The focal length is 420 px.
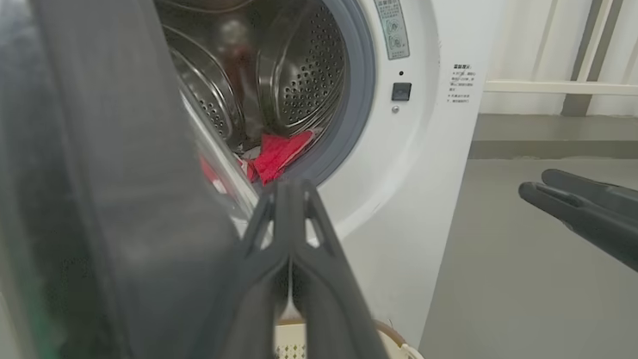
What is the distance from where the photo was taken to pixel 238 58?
2.554 feet

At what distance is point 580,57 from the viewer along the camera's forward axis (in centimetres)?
153.2

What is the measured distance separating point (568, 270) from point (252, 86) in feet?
2.507

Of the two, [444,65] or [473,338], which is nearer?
[444,65]

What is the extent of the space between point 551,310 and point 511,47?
0.990 meters

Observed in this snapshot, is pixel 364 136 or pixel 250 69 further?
pixel 250 69

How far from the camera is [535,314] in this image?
82.4 cm

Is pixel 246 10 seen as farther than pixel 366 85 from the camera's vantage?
Yes

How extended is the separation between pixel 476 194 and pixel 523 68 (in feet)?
2.161

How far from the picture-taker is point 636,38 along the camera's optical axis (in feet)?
4.697

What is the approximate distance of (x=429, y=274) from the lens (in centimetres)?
61.6

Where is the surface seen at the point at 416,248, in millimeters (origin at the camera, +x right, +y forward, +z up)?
(130, 589, -91)

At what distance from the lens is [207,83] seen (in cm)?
78.9

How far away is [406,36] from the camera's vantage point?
0.455 meters

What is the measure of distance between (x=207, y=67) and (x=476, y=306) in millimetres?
677

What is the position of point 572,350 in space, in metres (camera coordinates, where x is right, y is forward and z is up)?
(0.422, 0.758, -0.284)

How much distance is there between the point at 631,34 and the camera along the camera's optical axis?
143.6 centimetres

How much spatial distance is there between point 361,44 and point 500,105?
51.37 inches

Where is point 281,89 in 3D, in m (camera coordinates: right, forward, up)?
(-0.073, 0.800, 0.175)

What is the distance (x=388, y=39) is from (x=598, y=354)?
66.0cm

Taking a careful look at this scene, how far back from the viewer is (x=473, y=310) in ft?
2.695
